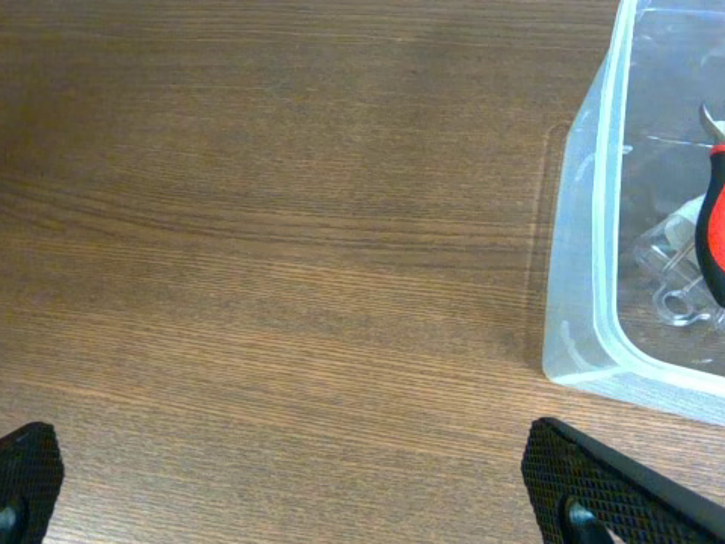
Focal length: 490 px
the pliers seen at (722, 212) left-right offset: right by 199 mm
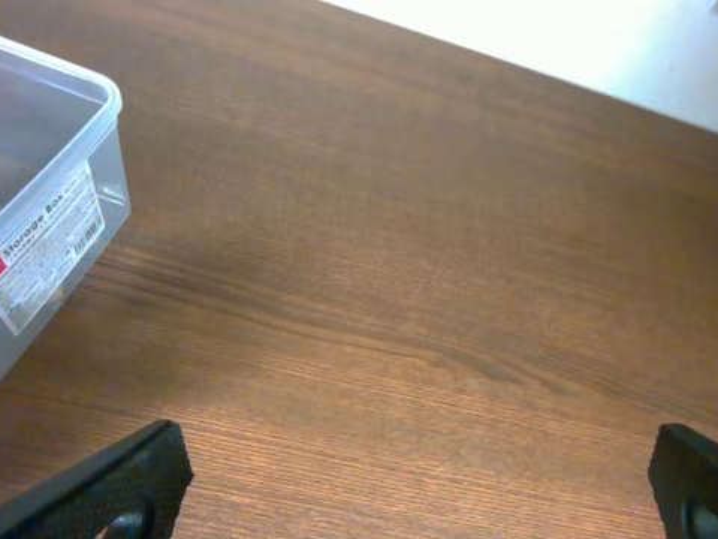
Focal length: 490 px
the white label seen at (44, 246) left-right offset: left by 188 mm
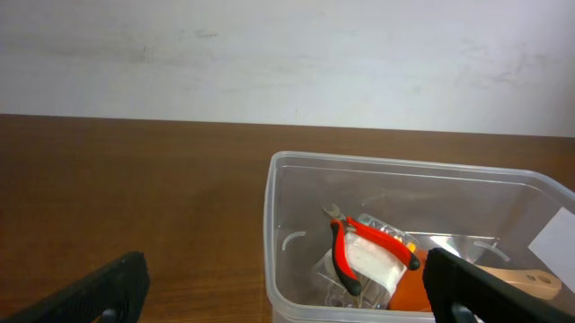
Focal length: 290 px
the white packet seen at (373, 261) left-right offset: right by 80 mm
